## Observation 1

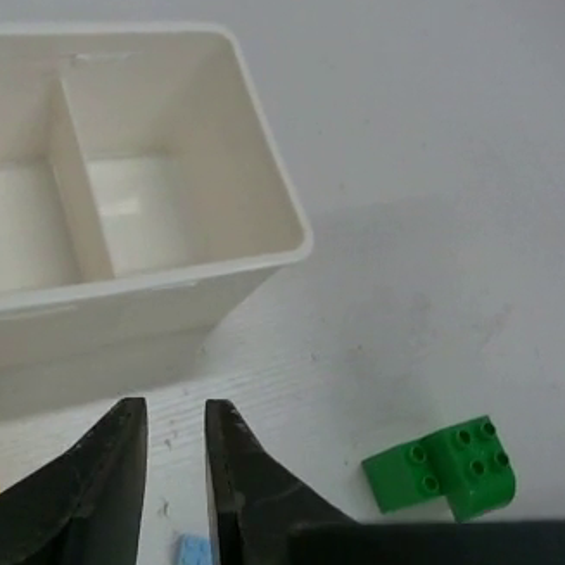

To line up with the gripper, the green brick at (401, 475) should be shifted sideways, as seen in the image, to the left.
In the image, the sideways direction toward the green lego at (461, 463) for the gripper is right.
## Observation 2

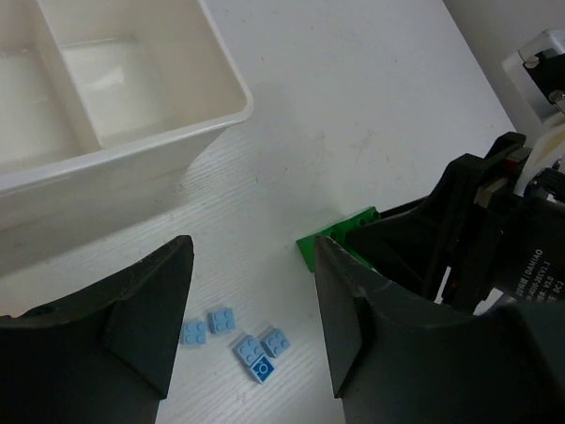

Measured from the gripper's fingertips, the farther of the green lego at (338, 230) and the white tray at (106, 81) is the white tray.
